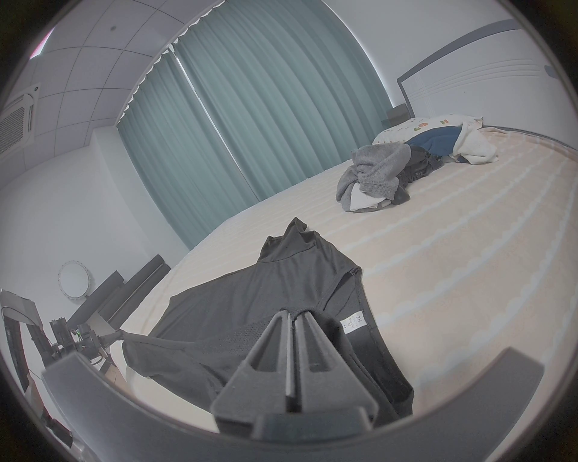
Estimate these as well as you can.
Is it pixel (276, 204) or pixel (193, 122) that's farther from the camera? pixel (193, 122)
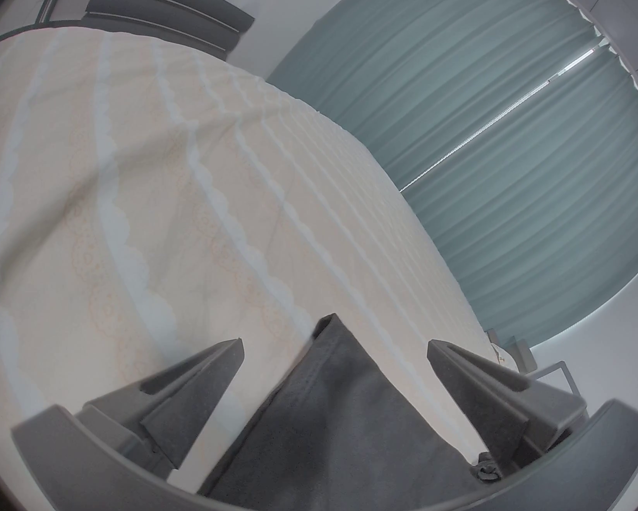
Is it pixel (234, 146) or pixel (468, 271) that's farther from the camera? pixel (468, 271)
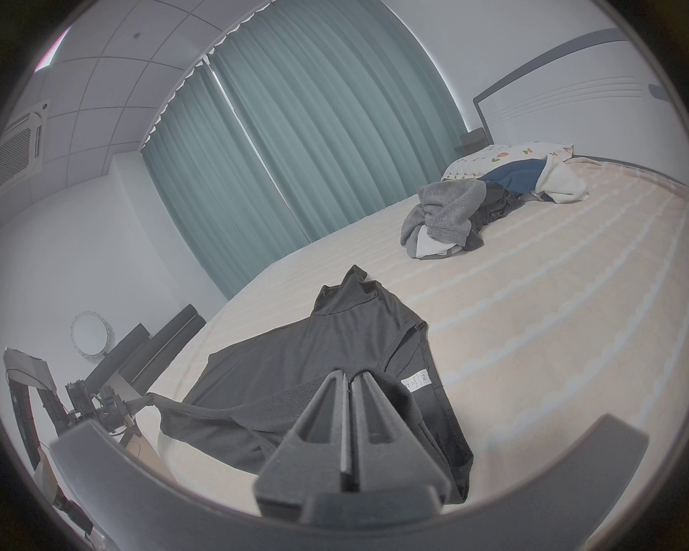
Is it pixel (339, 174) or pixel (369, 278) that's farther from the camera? pixel (339, 174)
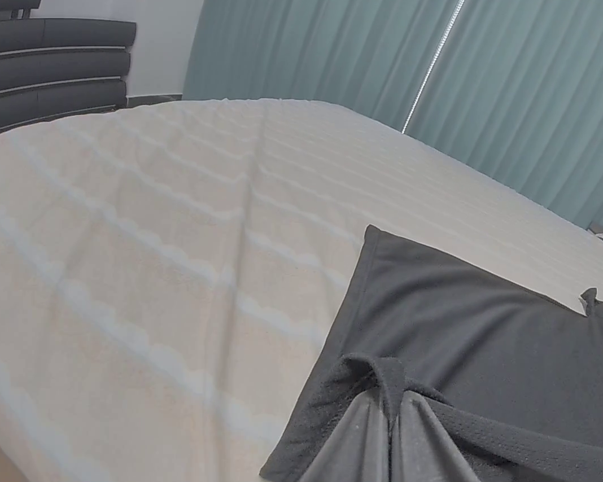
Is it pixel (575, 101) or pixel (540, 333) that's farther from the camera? pixel (575, 101)
